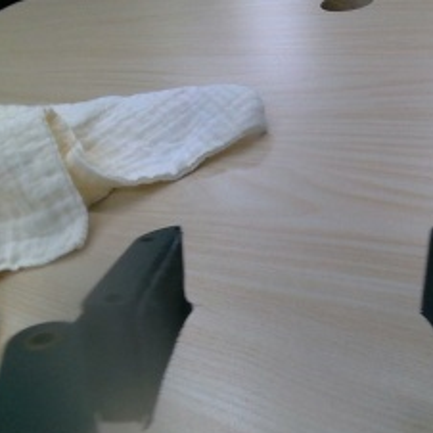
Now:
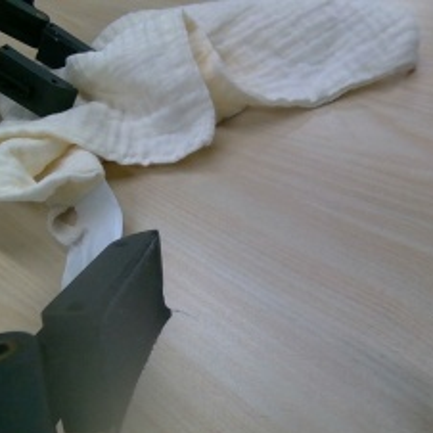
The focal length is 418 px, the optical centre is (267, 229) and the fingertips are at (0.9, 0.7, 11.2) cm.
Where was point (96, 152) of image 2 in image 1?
out of view
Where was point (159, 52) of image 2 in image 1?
[27, 159]
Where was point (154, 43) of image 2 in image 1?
[19, 149]
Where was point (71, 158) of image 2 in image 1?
out of view
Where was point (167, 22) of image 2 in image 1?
[33, 125]
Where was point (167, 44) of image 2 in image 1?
[35, 152]
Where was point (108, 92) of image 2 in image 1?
out of view
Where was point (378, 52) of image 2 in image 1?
[226, 122]
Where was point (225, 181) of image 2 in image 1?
[95, 263]
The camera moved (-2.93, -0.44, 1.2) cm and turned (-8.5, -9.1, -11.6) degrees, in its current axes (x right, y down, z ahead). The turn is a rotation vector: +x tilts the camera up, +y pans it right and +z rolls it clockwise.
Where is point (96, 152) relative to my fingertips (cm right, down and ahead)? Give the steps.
In image 1: out of view, so can't triangulate
Depth by eye ~ 21.0 cm
Right of the camera = (x - centre x) * depth / focal length = (96 - 267) * 21.0 / 418 = -8.6 cm
Down from the camera = (y - centre y) * depth / focal length = (152 - 229) * 21.0 / 418 = -3.9 cm
From the fingertips = (right, down, depth) - fingertips = (-8.6, -3.9, 21.0) - (0.9, 0.7, 11.2) = (-9.5, -4.6, 9.8) cm
Between the fingers? no
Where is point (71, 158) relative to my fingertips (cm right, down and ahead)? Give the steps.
In image 1: out of view, so can't triangulate
Depth by eye ~ 20.2 cm
Right of the camera = (x - centre x) * depth / focal length = (71 - 267) * 20.2 / 418 = -9.5 cm
Down from the camera = (y - centre y) * depth / focal length = (158 - 229) * 20.2 / 418 = -3.4 cm
From the fingertips = (right, down, depth) - fingertips = (-9.5, -3.4, 20.2) - (0.9, 0.7, 11.2) = (-10.4, -4.1, 9.0) cm
Between the fingers? no
